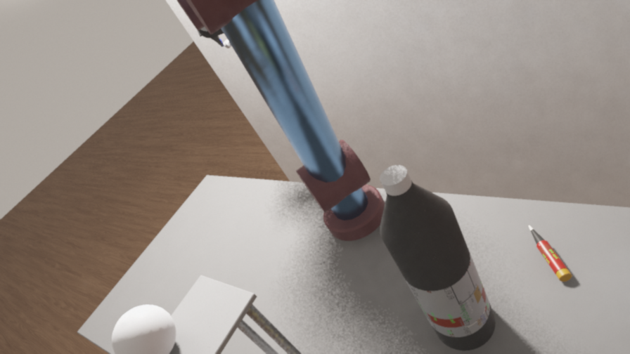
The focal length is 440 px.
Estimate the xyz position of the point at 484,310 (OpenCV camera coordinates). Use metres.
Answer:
(0.224, 0.176, 0.576)

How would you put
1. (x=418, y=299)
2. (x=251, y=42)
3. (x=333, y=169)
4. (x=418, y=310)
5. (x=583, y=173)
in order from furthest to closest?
(x=583, y=173) → (x=333, y=169) → (x=418, y=310) → (x=418, y=299) → (x=251, y=42)

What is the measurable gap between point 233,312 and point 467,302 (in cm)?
28.7

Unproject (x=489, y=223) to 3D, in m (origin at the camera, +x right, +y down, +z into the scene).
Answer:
(0.297, 0.079, 0.741)

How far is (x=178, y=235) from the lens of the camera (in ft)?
3.758

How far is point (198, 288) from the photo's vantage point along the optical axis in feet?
1.823

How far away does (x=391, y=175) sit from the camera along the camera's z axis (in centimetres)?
46.1

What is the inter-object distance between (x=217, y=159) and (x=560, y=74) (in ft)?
7.652

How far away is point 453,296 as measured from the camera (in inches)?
20.74

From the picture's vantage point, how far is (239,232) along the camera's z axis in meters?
1.039

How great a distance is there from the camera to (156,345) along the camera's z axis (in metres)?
0.462

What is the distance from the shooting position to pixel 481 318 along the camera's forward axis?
575mm

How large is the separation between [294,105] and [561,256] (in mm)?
450

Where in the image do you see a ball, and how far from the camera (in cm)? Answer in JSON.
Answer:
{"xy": [144, 331], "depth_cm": 45.9}

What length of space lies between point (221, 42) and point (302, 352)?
2.229ft

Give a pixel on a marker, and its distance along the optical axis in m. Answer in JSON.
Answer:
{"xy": [551, 257], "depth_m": 0.631}

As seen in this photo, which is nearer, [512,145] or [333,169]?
[333,169]

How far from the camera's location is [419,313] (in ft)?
2.235

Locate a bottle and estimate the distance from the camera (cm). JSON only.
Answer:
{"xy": [435, 261], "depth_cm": 48.5}

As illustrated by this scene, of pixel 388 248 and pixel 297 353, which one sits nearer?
pixel 388 248
